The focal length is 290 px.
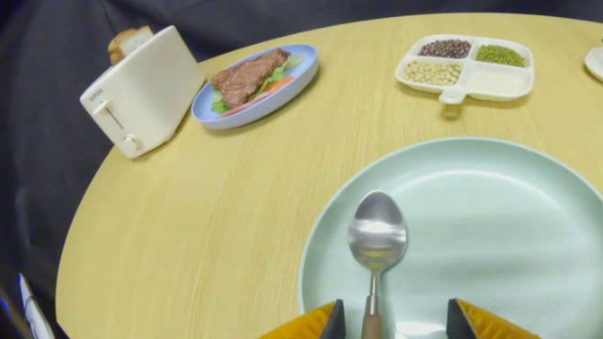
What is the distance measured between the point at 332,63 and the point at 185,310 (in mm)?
419

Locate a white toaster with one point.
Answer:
(142, 92)

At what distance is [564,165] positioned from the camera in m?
0.139

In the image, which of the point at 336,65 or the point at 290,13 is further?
the point at 290,13

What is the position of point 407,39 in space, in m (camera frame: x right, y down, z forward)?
(0.160, -0.257, 0.423)

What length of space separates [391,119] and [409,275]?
181 millimetres

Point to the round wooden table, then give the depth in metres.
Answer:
(198, 228), 0.265 metres

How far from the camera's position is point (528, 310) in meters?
0.107

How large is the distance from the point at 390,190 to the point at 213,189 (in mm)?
184

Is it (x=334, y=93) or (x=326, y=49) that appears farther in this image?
(x=326, y=49)

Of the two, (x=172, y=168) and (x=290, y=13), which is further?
(x=290, y=13)

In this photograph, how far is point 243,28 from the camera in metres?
0.719

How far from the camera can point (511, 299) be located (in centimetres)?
11.7

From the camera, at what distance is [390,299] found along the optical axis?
5.95 inches

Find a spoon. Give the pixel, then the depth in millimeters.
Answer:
(375, 286), 153 millimeters

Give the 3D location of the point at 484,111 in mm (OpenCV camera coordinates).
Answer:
(176, -70, 240)

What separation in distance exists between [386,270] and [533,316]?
98mm

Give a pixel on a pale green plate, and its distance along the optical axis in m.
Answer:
[521, 228], 0.144 m

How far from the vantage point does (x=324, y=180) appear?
246mm

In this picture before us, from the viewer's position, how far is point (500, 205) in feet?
0.532

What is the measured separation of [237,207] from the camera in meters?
0.263
